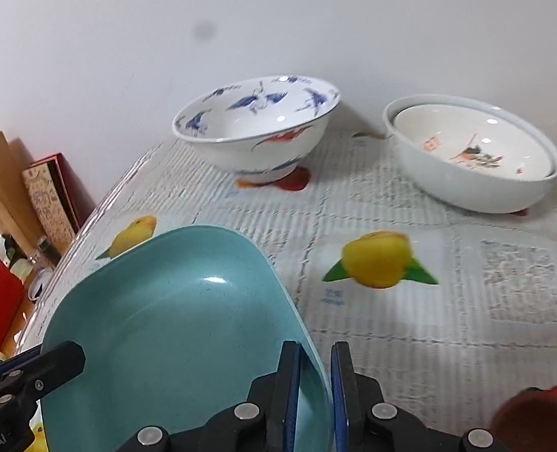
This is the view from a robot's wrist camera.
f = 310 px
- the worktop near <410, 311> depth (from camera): 20.2cm
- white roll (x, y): No white roll visible
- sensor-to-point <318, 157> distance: 37.1cm
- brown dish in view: Yes
